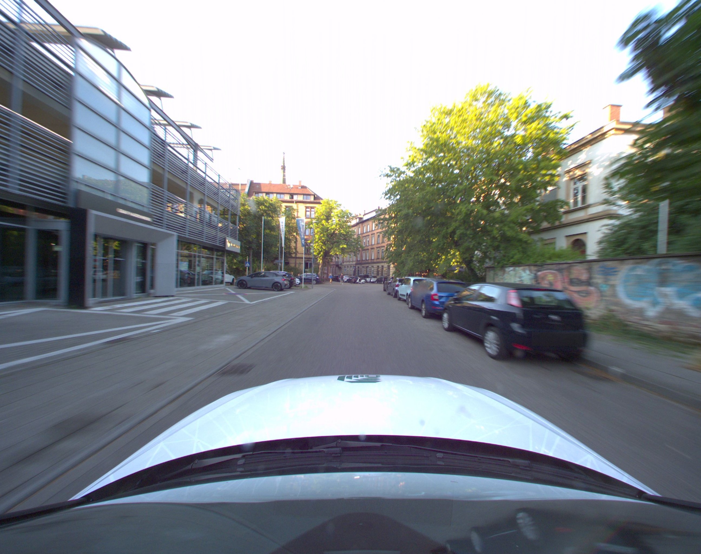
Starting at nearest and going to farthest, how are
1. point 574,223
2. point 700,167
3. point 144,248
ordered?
point 700,167, point 144,248, point 574,223

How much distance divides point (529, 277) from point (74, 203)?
60.1 feet

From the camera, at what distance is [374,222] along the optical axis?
58.9 feet

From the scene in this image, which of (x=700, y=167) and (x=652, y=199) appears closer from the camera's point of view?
(x=700, y=167)

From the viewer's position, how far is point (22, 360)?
13.9 feet

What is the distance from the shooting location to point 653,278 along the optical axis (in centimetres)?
666

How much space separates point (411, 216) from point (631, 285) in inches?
384

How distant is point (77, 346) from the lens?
5051 millimetres

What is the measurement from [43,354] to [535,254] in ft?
54.5

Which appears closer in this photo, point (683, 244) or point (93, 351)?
point (93, 351)

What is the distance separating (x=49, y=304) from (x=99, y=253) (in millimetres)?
2098

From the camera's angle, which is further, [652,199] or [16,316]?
[16,316]

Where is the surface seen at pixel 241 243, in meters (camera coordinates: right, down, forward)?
(-11.10, -3.10, 25.57)

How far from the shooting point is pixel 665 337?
20.6 feet

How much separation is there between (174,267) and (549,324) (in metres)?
14.6

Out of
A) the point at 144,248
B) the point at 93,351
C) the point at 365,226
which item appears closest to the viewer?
the point at 93,351

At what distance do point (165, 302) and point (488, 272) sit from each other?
53.2 ft

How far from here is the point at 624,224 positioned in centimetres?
1099

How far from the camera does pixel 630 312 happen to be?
23.5ft

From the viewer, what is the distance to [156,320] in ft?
25.1

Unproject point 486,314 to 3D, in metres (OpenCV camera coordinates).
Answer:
(2.71, 0.80, 5.40)

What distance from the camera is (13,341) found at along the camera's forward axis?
16.3 feet

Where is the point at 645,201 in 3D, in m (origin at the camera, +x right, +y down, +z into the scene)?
(5.61, -1.41, 5.07)
